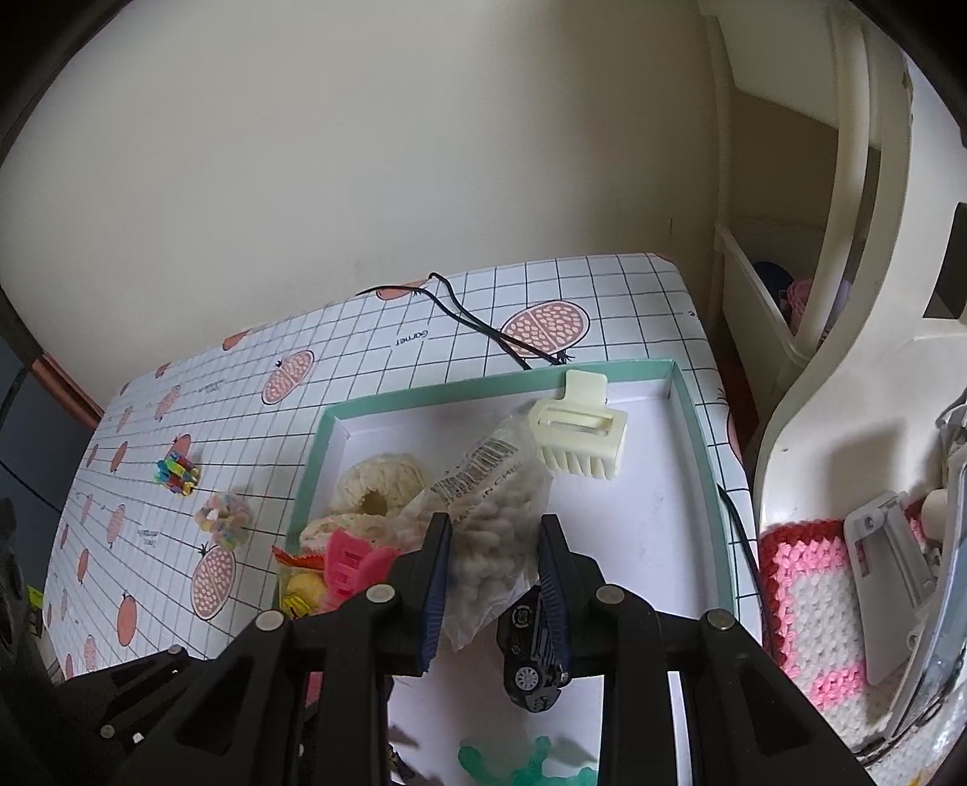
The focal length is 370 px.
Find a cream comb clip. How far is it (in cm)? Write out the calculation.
Location: (576, 436)
Endpoints: (569, 473), (584, 371)
Apparent span = √((584 − 569)² + (473 − 371)²) = 103 px
Actual span ≈ 5.4 cm
Depth = focal length × actual span ÷ apparent span = 370 × 5.4 ÷ 103 = 19.4 cm
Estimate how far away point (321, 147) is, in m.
0.291
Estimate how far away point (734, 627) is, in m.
0.061
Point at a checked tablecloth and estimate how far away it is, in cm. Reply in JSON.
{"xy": [254, 423], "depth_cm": 31.5}
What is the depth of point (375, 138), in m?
0.287
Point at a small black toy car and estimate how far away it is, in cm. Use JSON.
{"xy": [532, 655], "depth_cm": 12.4}
